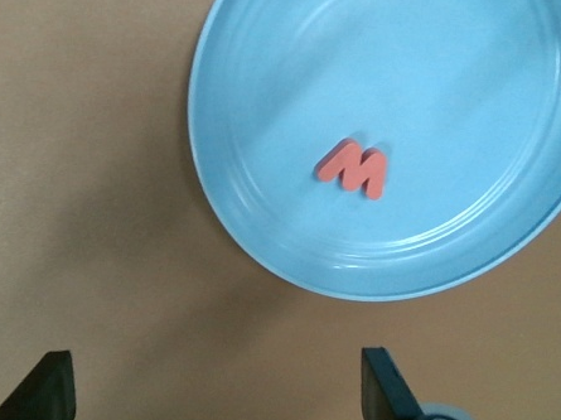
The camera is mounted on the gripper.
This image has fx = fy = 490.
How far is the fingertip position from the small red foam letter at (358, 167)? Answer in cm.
About 11.8 centimeters.
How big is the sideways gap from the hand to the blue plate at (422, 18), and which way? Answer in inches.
Right 3.6 inches.
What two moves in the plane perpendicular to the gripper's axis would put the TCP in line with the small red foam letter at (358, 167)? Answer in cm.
Right 6.4 centimeters, up 5.6 centimeters.
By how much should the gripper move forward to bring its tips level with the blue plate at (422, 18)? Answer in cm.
About 7.4 centimeters.
